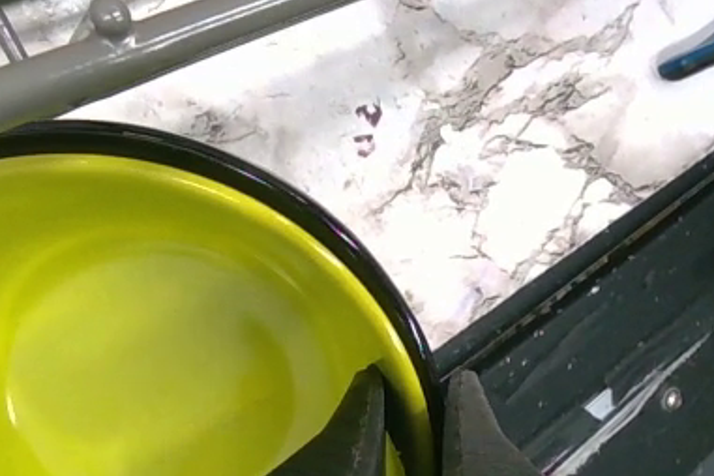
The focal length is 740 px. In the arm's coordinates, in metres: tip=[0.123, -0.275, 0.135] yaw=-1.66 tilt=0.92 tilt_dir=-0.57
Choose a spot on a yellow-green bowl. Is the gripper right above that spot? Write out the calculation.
Yellow-green bowl: at (105, 321)
Where the gripper would land: (247, 320)
Offset right in the picture: about -0.052 m
Offset up in the picture: about 0.011 m
Picture right, in the arm's axes = (cos(yaw), sin(yaw)) = (cos(-1.66), sin(-1.66)) = (-0.089, -0.996)
Picture up, in the arm's axes = (-sin(yaw), cos(yaw)) = (0.996, -0.089)
Move = offset right * picture right + offset up * picture up = -0.052 * (-0.089, -0.996) + 0.011 * (0.996, -0.089) = (0.016, 0.051) m
Goal = tip + move = (0.123, -0.275) + (0.016, 0.051) = (0.139, -0.224) m
Length of the move = sqrt(0.016^2 + 0.051^2) = 0.053 m
Lined up (within 0.02 m)? 0.053 >= 0.02, so no
